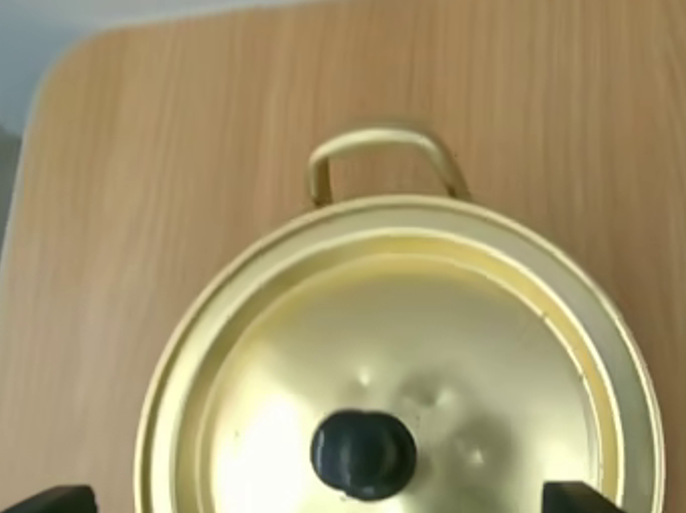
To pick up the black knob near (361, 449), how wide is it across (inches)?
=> Approx. 1.3 inches
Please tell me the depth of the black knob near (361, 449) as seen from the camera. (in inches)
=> Approx. 8.7 inches
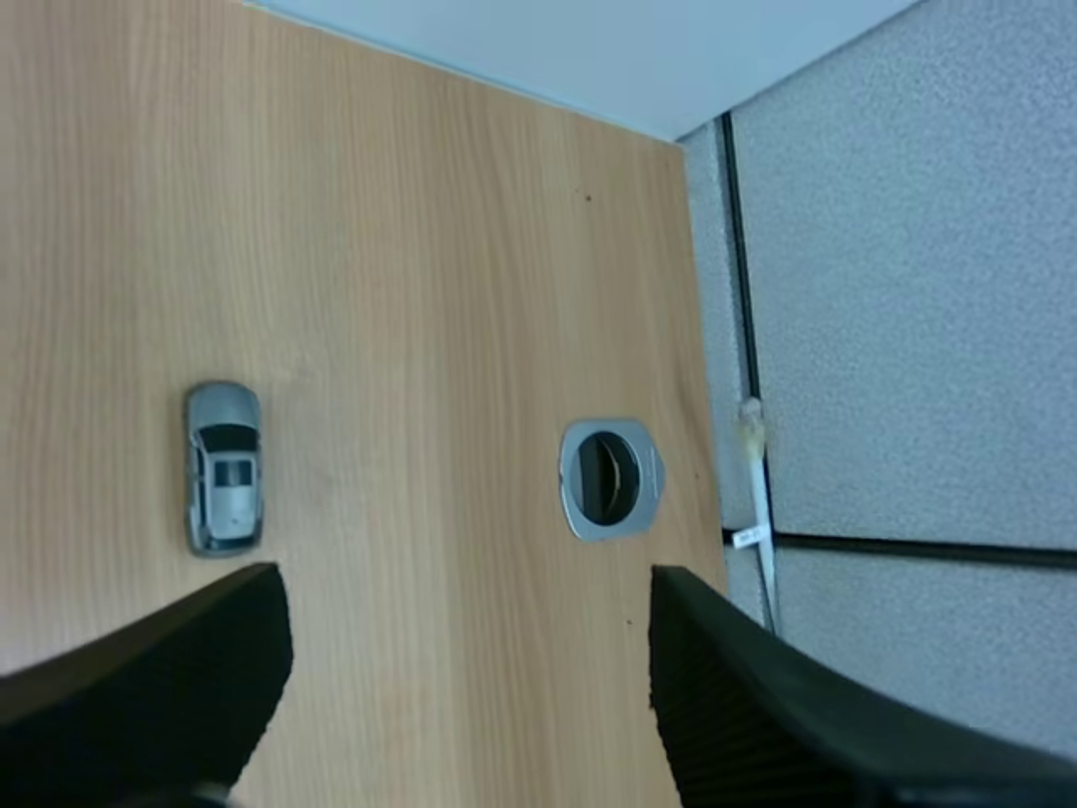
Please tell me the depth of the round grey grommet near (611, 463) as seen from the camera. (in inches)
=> Approx. 15.3 inches
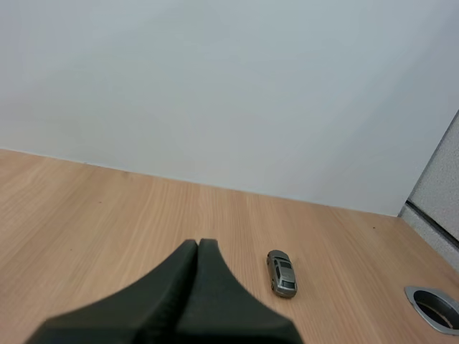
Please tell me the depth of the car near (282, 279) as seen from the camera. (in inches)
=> Approx. 12.2 inches
